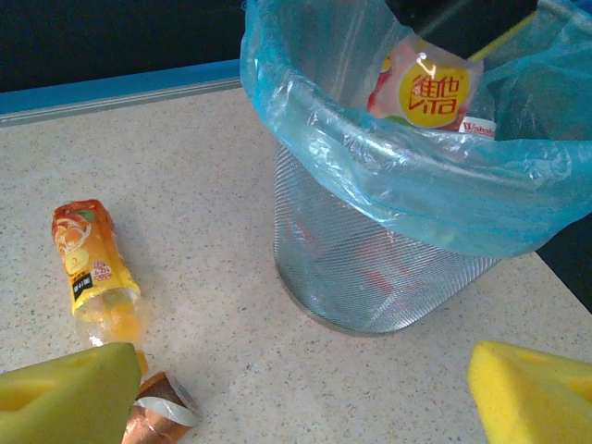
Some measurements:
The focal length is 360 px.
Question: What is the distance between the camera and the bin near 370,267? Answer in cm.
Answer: 27.4 centimeters.

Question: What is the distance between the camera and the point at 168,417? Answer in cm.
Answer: 28.9 centimeters.

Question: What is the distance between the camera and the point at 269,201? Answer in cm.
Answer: 50.4 centimeters.

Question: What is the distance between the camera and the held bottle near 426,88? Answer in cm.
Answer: 21.8 centimeters.

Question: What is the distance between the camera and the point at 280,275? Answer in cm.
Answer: 43.3 centimeters.

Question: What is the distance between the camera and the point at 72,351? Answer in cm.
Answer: 36.3 centimeters.

